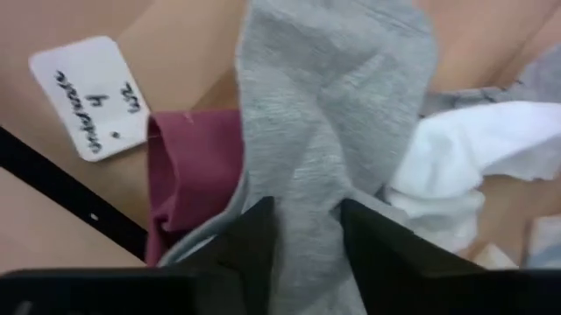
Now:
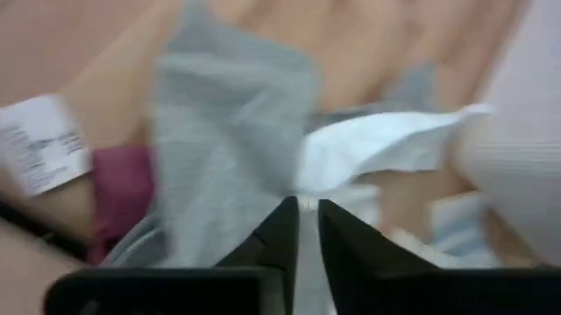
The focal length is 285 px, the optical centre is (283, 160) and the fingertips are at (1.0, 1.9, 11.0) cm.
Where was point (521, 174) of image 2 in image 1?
out of view
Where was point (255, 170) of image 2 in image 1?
[352, 160]
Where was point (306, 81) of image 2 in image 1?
[425, 49]
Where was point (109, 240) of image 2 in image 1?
[168, 234]
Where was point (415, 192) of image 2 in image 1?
[520, 204]
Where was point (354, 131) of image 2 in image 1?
[484, 122]
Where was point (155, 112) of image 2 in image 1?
[240, 71]
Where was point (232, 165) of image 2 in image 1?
[326, 152]
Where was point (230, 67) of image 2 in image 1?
[335, 19]
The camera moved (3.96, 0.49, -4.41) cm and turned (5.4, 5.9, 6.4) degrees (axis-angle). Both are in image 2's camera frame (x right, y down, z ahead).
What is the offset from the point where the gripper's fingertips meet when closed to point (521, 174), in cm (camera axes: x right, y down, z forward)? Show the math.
Match in image 1: out of view, so can't triangulate
Estimated depth ≈ 25.2 cm
Right of the camera ≈ 21.4 cm
Down from the camera ≈ 1.3 cm
From the fingertips = (right, down, depth) − fingertips = (21.4, 1.3, 25.2) − (1.0, 1.9, 11.0) = (20.4, -0.6, 14.2) cm
Between the fingers? no
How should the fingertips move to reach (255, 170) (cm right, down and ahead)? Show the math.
Match in image 1: (352, 160)
Lens distortion: small
Corrected for the turn = (352, 160) rotated by (-5.4, -5.9, -6.4) degrees = (323, 181)
Parallax in x = 323 − 255 = 68 px
Pixels from centre = 323 − 283 = 40 px
Depth = (focal length × move right − pixels from centre × move ahead) ÷ parallax = (285 × 3.96 − 40 × (-4.41)) ÷ 68 = (1128.6 − (-176.4)) ÷ 68 = 1305 ÷ 68 = 19.2 cm
Right of the camera = (x − centre x) × depth ÷ focal length = (255 − 283) × 19.2 ÷ 285 = -1.9 cm
Down from the camera = (y − centre y) × depth ÷ focal length = (170 − 160) × 19.2 ÷ 285 = 0.7 cm
From the fingertips = (right, down, depth) − fingertips = (-1.9, 0.7, 19.2) − (1.0, 1.9, 11.0) = (-2.9, -1.2, 8.2) cm
Between the fingers? no
